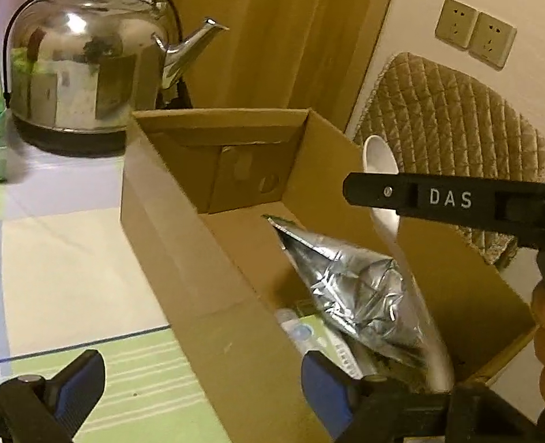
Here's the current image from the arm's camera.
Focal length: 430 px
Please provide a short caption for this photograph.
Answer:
An open cardboard box on a table
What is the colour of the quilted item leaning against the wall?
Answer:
The quilted item is brown.
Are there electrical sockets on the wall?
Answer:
Yes, there are.
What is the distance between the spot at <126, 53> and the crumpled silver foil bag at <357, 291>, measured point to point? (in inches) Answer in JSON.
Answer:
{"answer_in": 15.5}
